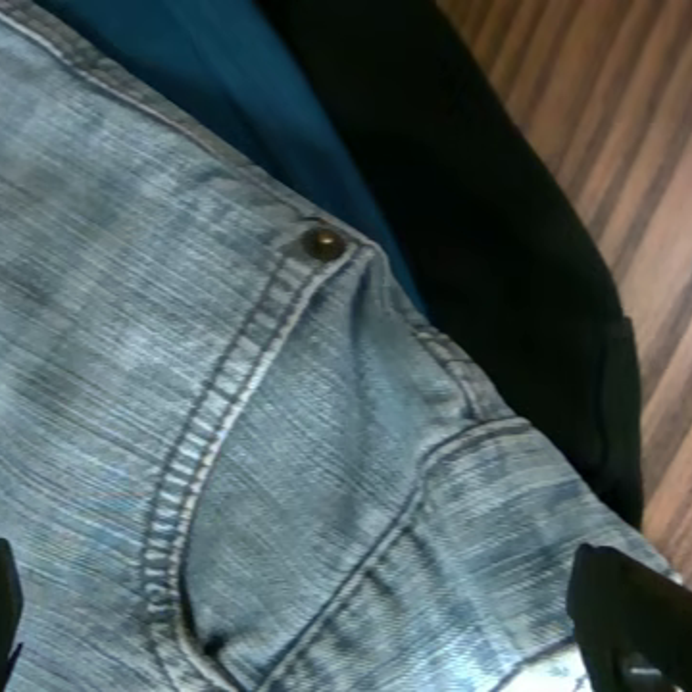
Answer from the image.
Prompt: What's the approach-axis offset to the black garment at (x=516, y=287) from the fingertips?
Response: 7.1 centimeters along the approach axis.

Prompt: How big is the sideways gap from the hand to the black garment at (x=516, y=287), and which way?
Response: 5.0 centimeters to the right, approximately.

Prompt: Give the vertical distance between the gripper's pointing direction and the black garment at (x=516, y=287) in the hand-mounted camera view.
Response: Estimate: 2.1 centimeters up.

